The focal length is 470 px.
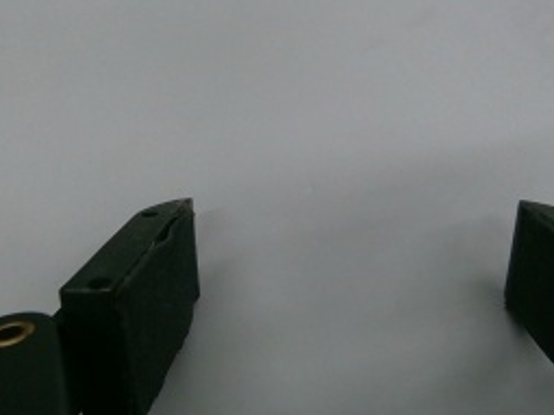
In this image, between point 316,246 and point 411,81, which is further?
point 411,81

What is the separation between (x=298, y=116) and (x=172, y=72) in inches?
1.64

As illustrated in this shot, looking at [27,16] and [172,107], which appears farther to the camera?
[27,16]

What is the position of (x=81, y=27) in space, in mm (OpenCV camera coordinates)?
(-63, -58, 156)

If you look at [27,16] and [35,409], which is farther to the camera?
[27,16]

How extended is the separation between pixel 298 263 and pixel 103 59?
0.297 feet

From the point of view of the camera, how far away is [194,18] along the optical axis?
0.154 metres

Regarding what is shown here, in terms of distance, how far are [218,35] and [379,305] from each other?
97 millimetres

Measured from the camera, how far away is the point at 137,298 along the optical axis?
0.230 ft

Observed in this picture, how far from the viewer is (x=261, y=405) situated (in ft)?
0.320

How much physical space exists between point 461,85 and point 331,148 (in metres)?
0.044

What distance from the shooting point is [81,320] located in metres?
0.066

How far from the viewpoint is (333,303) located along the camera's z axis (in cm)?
10.6

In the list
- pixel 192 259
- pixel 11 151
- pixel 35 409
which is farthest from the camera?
pixel 11 151

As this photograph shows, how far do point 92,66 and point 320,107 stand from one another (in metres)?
0.072

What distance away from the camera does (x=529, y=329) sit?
8.8 centimetres

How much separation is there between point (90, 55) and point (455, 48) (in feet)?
0.367

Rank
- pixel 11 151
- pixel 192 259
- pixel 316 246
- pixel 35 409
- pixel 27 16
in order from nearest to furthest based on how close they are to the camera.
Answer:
1. pixel 35 409
2. pixel 192 259
3. pixel 316 246
4. pixel 11 151
5. pixel 27 16

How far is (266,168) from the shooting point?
124mm

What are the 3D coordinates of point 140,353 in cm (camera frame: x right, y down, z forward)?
(-2.0, 2.1, 7.0)

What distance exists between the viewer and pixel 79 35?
0.153 metres

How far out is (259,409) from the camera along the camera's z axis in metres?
0.097

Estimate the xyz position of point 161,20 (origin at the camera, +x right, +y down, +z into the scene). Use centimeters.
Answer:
(-3.7, -6.0, 15.4)
